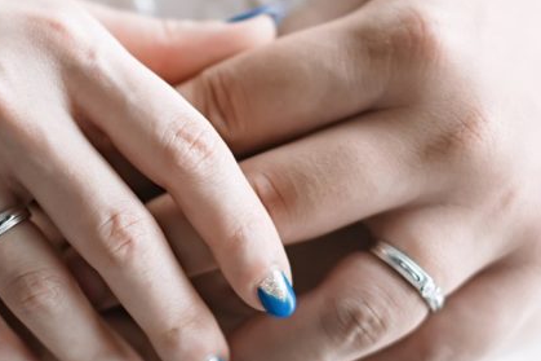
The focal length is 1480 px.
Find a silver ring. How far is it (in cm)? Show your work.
Location: (411, 273)
Opposite edges: (377, 242), (443, 304)
Apparent size = sqrt((443 - 377)^2 + (304 - 242)^2) = 91 px
True size: about 2.0 cm
Distance from the camera = focal length * true size / apparent size = 1480 * 2.0 / 91 = 32.5 cm
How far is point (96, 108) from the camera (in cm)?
31.6
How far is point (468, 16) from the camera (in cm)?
33.2
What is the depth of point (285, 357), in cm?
33.4
